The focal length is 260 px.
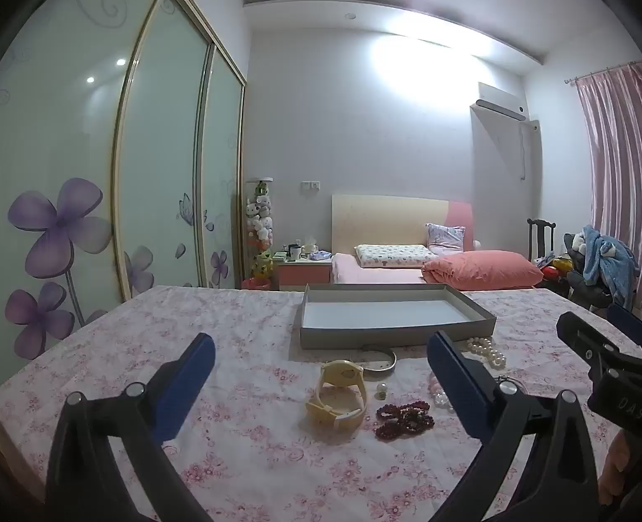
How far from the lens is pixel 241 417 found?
209mm

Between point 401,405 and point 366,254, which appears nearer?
point 401,405

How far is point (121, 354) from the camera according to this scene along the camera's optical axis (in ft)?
0.901

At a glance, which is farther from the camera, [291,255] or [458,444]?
[291,255]

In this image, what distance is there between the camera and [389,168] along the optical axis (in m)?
2.268

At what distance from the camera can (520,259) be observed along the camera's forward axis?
1.212m

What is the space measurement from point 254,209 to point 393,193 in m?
1.296

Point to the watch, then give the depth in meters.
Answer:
(338, 395), 0.252 meters

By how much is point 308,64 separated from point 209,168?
1571mm

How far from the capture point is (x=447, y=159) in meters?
2.236

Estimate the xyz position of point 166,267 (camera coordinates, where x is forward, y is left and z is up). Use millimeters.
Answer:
(1183, 820, -34)

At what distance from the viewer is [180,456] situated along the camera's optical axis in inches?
5.74

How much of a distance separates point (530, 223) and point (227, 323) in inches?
109.84

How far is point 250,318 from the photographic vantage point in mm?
439

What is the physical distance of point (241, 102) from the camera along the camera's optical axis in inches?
82.14

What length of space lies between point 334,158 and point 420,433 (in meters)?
2.352

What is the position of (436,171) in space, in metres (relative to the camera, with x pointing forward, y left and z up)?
(2.261, -1.158, 0.904)

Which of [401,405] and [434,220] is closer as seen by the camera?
[401,405]
